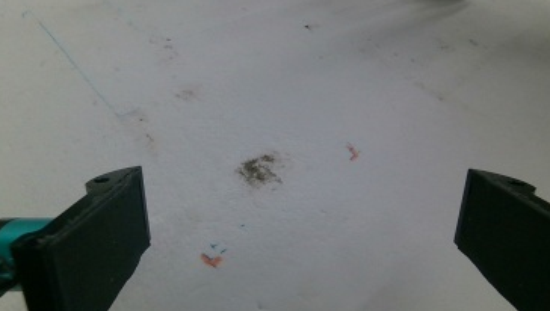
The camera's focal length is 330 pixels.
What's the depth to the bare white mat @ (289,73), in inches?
9.2 inches.
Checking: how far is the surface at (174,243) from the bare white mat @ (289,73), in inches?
5.6 inches.
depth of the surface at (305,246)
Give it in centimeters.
15.1 centimeters.
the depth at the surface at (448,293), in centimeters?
14.3 centimeters.
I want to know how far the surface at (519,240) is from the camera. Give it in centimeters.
7.6 centimeters.
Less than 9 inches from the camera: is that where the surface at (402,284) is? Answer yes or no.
Yes.
